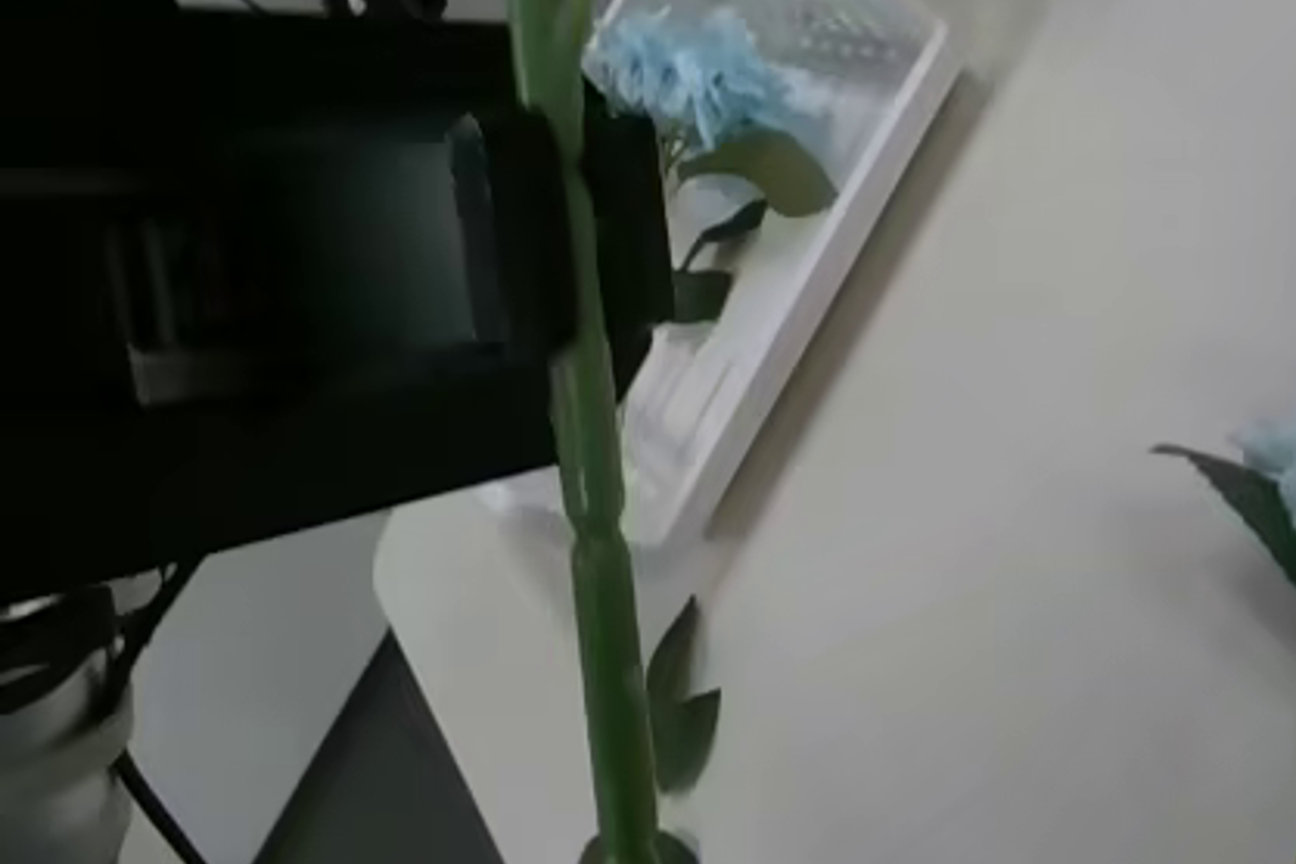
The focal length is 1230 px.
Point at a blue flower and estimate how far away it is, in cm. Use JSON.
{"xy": [707, 85], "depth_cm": 70.0}
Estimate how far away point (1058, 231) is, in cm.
58.1
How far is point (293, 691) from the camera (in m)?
2.592
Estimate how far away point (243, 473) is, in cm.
14.6
